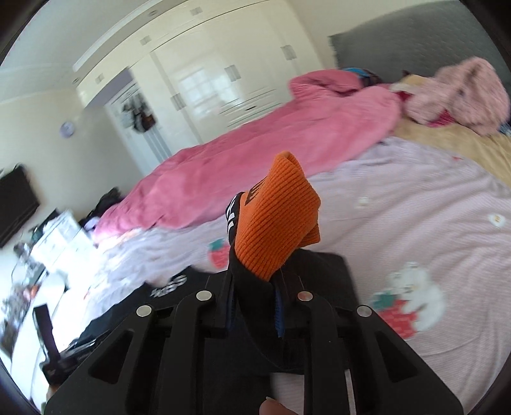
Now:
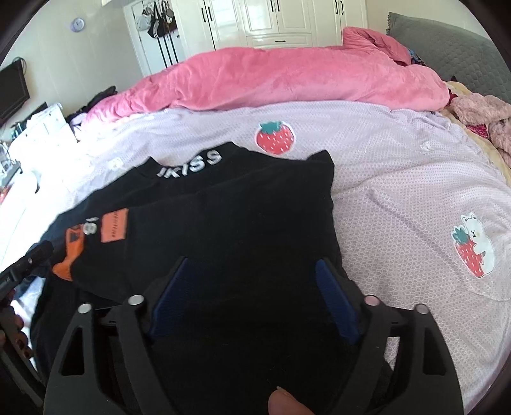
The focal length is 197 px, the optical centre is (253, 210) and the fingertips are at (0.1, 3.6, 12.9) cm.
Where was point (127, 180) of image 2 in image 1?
[133, 298]
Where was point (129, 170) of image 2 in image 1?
[134, 290]
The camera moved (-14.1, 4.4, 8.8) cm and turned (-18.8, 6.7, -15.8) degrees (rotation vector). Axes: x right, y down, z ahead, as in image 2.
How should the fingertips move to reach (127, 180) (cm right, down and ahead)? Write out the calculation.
In image 1: (133, 298)
Lens distortion: too large to triangulate
Depth by eye ~ 24.9 cm
Right of the camera ~ -19.1 cm
Down from the camera ~ -4.5 cm
Offset = (right, down, depth) - fingertips = (-19.1, -4.5, 24.9) - (0.1, 3.6, 12.9) = (-19.2, -8.1, 12.0) cm
Would closing now pinch that exact spot? no
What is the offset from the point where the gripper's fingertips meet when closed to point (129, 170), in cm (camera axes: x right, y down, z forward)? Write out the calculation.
In image 1: (134, 290)
Lens distortion: too large to triangulate
Depth by eye ~ 25.9 cm
Right of the camera ~ -19.4 cm
Down from the camera ~ -6.2 cm
Offset = (right, down, depth) - fingertips = (-19.4, -6.2, 25.9) - (0.1, 3.6, 12.9) = (-19.5, -9.8, 13.0) cm
Would closing now pinch that exact spot? no
